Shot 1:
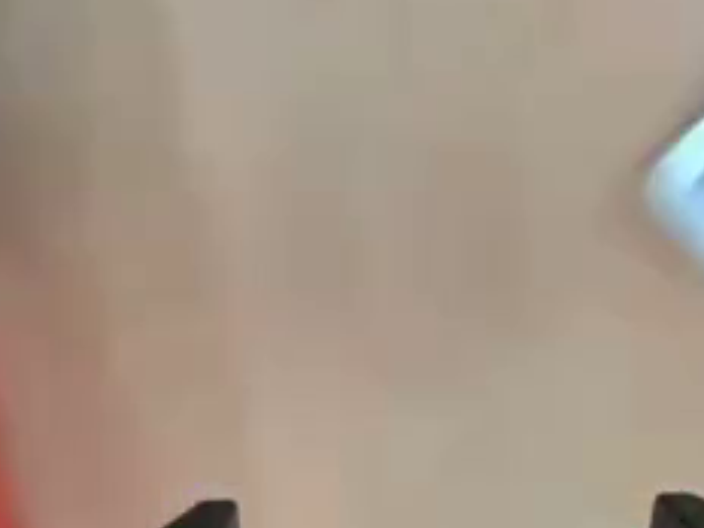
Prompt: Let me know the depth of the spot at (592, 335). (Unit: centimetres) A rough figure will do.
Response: 23 centimetres

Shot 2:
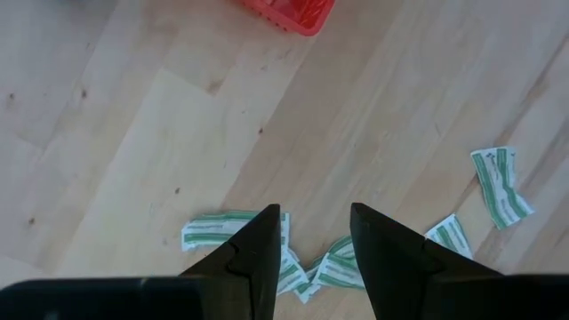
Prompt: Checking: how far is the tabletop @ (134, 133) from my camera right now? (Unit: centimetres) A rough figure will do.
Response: 23 centimetres

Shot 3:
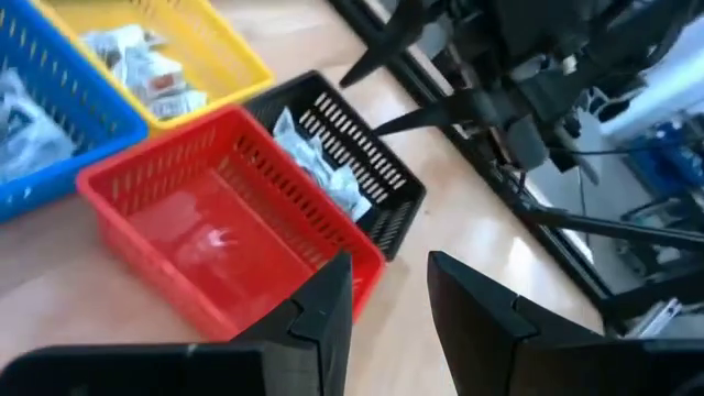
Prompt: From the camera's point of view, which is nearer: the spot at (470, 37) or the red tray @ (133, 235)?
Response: the red tray @ (133, 235)

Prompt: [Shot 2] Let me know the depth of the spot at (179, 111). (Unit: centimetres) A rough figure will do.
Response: 23 centimetres

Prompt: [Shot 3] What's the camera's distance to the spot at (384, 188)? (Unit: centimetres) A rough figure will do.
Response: 35 centimetres

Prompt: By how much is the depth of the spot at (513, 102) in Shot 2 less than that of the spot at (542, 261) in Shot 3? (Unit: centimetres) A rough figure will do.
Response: 31 centimetres

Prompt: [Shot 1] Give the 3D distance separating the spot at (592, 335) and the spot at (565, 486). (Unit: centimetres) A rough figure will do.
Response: 4 centimetres

